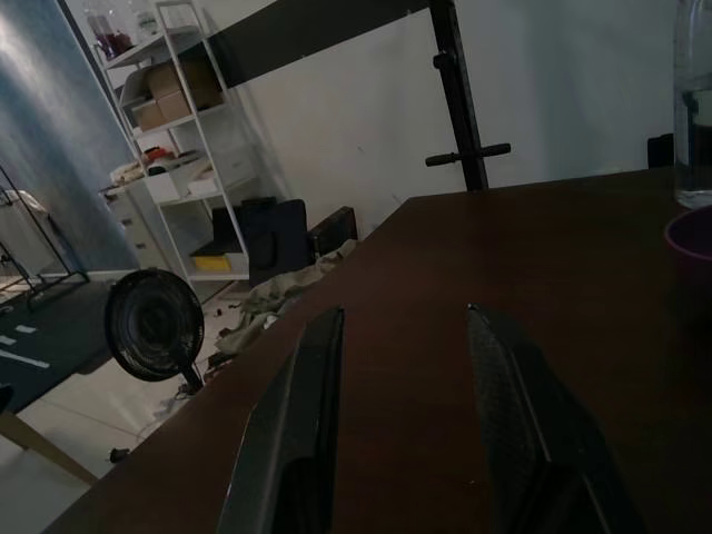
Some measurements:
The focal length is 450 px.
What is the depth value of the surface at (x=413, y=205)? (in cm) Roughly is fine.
Its depth is about 78 cm.
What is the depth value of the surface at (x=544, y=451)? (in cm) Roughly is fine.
Its depth is about 7 cm.
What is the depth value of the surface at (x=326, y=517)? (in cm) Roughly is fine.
Its depth is about 7 cm.
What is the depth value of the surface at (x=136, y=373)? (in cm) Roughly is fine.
Its depth is about 128 cm.
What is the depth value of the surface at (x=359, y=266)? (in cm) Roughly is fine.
Its depth is about 61 cm.
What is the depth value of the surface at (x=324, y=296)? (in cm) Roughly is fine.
Its depth is about 56 cm.
